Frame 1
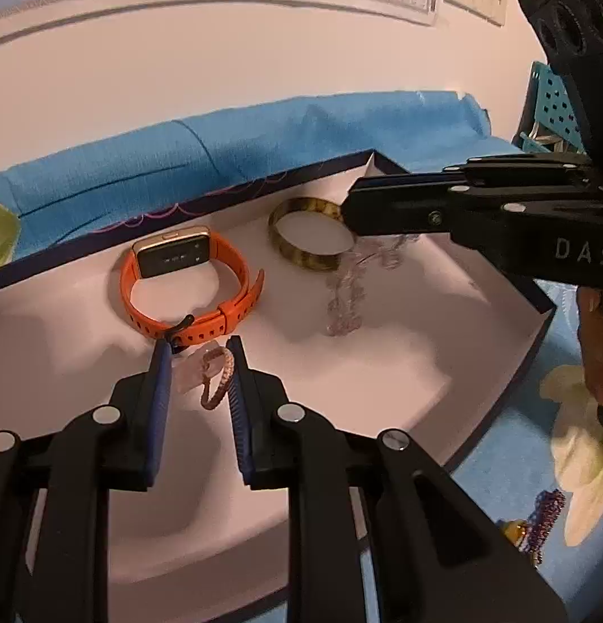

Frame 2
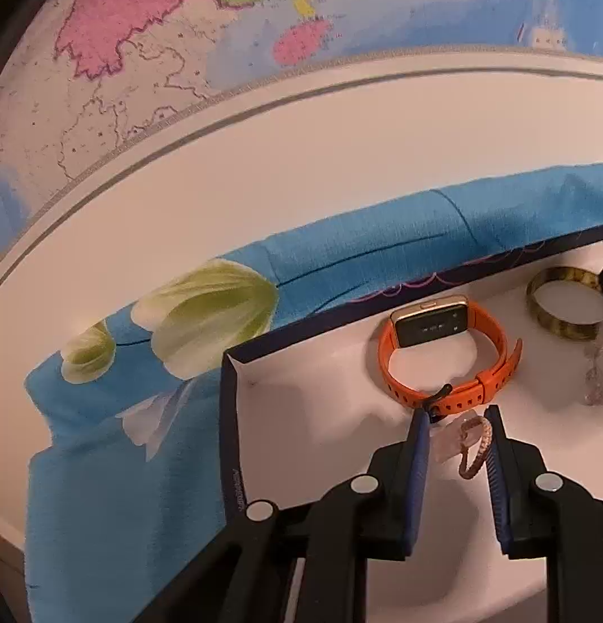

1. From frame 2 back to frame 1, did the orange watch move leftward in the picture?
yes
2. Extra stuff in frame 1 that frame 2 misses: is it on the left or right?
right
